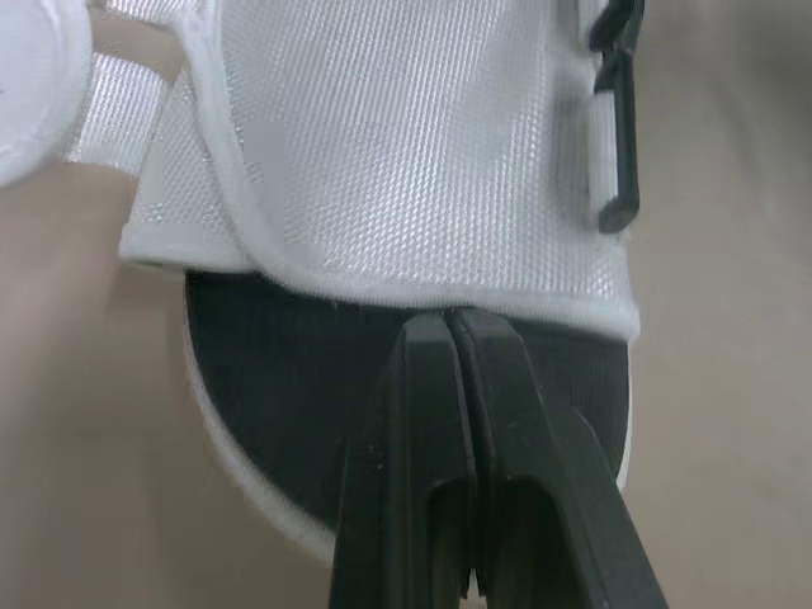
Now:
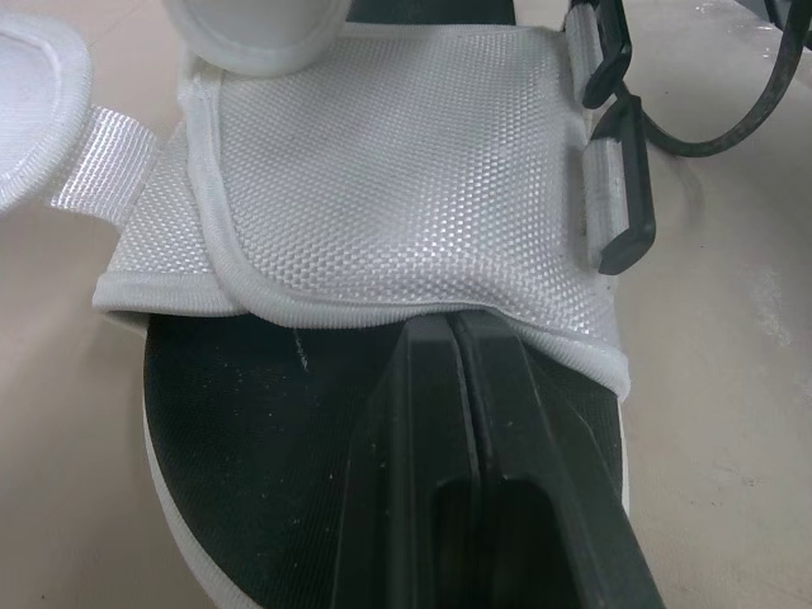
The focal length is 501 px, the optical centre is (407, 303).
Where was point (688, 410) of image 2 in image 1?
[668, 337]
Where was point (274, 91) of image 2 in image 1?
[280, 36]
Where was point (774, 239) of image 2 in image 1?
[768, 163]
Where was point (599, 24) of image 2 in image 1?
out of view
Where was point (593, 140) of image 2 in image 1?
[594, 92]
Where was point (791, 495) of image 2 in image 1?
[746, 407]
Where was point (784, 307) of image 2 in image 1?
[767, 235]
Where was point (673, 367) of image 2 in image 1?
[658, 297]
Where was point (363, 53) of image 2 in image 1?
out of view
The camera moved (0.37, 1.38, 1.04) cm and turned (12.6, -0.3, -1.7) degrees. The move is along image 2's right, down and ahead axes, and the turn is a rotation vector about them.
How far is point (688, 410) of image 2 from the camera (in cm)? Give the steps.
Same point in image 1: (668, 337)
Lens distortion: small
With the camera's turn undone = (668, 337) rotated by (-12.6, 0.3, 1.7) degrees = (680, 460)
Parallax in y = 460 − 410 = 50 px
Pixels from centre = 460 − 303 = 157 px
Depth = (focal length × move down − pixels from centre × move ahead) ÷ parallax = (501 × 1.38 − 157 × 1.04) ÷ 50 = (691.38 − 163.28) ÷ 50 = 528.1 ÷ 50 = 10.6 cm
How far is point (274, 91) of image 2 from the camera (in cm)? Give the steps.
Same point in image 1: (280, 36)
Lens distortion: small
With the camera's turn undone = (280, 36) rotated by (-12.6, 0.3, 1.7) degrees = (299, 162)
Parallax in y = 162 − 91 = 71 px
Pixels from centre = 162 − 303 = -141 px
Depth = (focal length × move down − pixels from centre × move ahead) ÷ parallax = (501 × 1.38 − (-141) × 1.04) ÷ 71 = (691.38 − (-146.64)) ÷ 71 = 838.02 ÷ 71 = 11.8 cm
